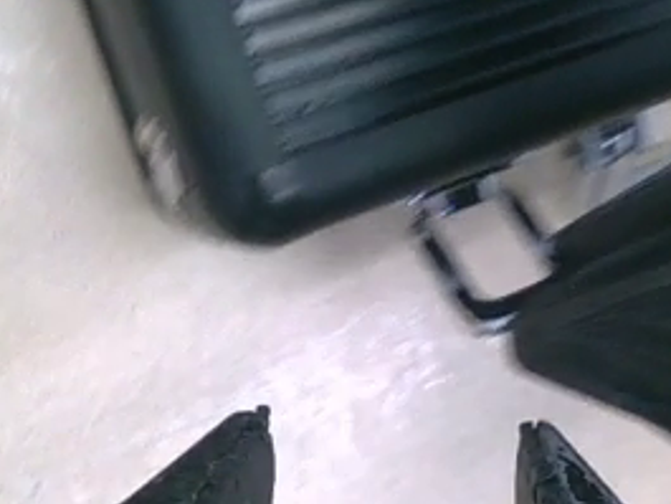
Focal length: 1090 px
Given the surface at (211, 153) and the surface at (44, 191), return the one farther from the camera.
Looks like the surface at (44, 191).

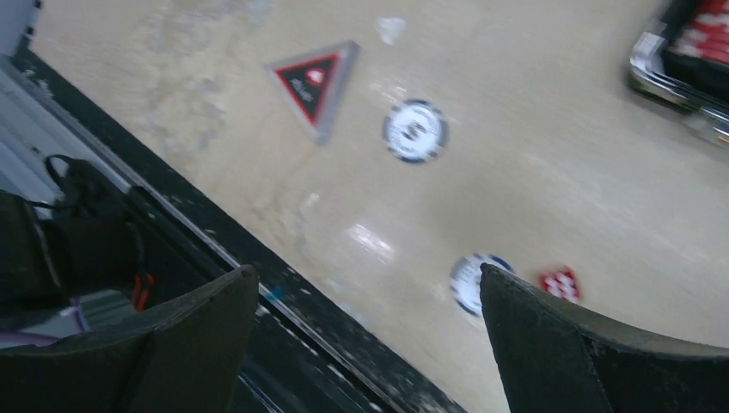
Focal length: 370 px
Given the surface at (161, 373) and the surface at (485, 35), return the one farther from the camera.
Looks like the surface at (485, 35).

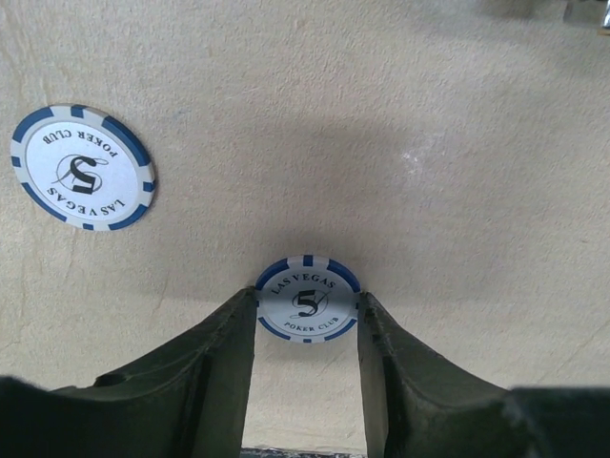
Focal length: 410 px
Given the surface at (129, 332) and the surface at (362, 80), return the one farther from the camera.
Looks like the surface at (129, 332).

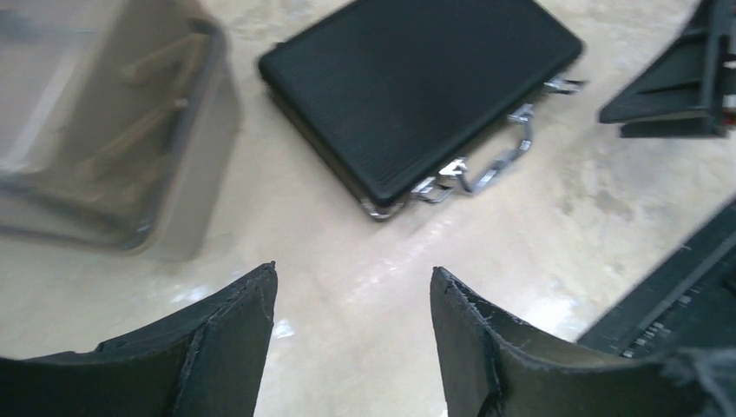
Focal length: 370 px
Given the surface at (526, 70) and the surface at (203, 55), return the one farther from the camera.
Looks like the surface at (526, 70).

